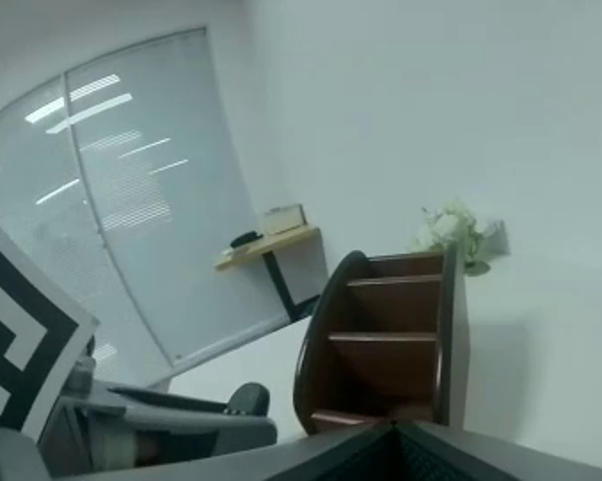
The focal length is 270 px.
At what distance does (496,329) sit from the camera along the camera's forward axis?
0.23 m

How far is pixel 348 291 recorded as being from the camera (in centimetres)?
21.5

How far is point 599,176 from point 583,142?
5.1 centimetres

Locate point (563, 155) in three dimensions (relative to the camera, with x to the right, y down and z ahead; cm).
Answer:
(34.5, -14.3, 25.5)

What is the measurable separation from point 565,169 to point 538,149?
52mm

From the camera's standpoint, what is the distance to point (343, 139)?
94.0 cm

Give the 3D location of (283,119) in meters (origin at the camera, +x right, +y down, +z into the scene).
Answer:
(-0.129, -0.712, 1.633)

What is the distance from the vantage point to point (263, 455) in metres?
0.07

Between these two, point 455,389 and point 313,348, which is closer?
point 455,389

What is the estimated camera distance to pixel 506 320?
0.23 meters

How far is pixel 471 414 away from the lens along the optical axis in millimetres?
151

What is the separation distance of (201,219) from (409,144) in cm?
174.1

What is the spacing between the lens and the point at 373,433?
8.0cm

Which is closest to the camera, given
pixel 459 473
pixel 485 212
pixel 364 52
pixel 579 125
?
pixel 459 473

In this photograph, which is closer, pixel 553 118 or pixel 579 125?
pixel 579 125

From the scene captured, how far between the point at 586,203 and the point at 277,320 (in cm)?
218.5

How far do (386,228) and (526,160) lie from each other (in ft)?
1.73

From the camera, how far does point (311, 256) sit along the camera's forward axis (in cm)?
202.3

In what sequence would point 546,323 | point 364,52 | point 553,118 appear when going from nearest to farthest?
point 546,323 → point 553,118 → point 364,52

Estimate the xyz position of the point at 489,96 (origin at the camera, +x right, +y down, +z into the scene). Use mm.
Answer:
(284, -257, 354)

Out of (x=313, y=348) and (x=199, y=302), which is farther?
(x=199, y=302)

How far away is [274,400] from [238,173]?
195.8cm

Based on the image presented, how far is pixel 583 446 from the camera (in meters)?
0.08
